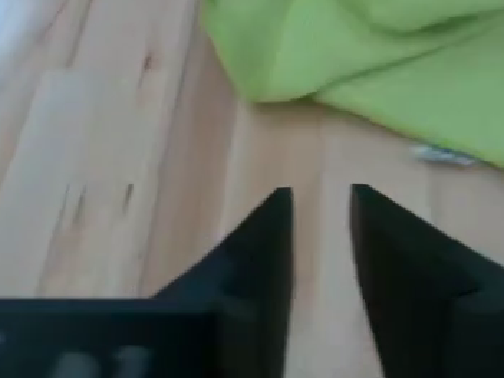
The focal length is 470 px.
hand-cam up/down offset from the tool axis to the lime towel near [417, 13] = Up 3.3cm
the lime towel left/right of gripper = Right
